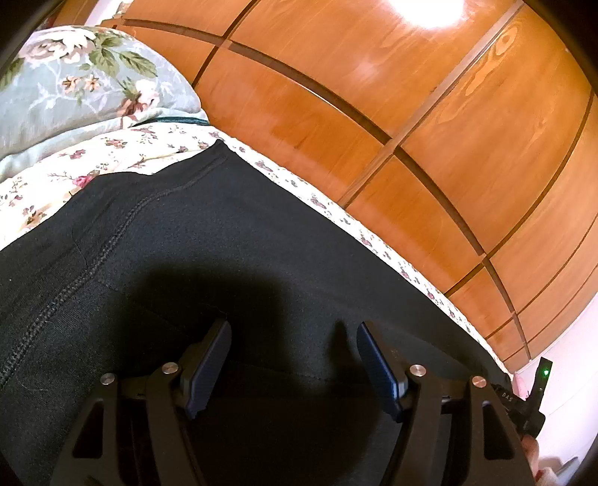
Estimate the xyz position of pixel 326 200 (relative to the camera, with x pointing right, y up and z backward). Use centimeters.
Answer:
(5.5, 9.3, -36.2)

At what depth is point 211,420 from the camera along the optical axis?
3.16 inches

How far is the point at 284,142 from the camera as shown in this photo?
0.38 meters

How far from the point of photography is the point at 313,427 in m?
0.10

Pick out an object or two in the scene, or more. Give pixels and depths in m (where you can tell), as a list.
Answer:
- pale blue floral pillow (82,82)
- floral bedsheet (55,180)
- wooden wardrobe (373,112): 0.322 m

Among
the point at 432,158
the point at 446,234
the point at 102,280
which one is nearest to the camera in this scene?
the point at 102,280

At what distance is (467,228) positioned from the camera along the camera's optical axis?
403 millimetres

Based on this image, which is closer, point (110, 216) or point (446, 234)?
point (110, 216)

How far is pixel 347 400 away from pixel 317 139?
1.271ft

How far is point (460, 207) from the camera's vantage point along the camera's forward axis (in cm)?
38.3

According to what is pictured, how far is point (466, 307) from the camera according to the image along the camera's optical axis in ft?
1.69

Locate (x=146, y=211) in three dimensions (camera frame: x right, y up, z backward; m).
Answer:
(-0.091, 0.029, -0.119)

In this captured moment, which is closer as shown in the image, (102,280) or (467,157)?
(102,280)

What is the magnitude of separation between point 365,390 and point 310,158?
1.224 ft

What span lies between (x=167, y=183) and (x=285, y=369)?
0.491ft

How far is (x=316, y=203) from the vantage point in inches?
12.61

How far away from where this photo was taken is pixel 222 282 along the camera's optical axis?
0.13 metres

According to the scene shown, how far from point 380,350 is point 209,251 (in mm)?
110
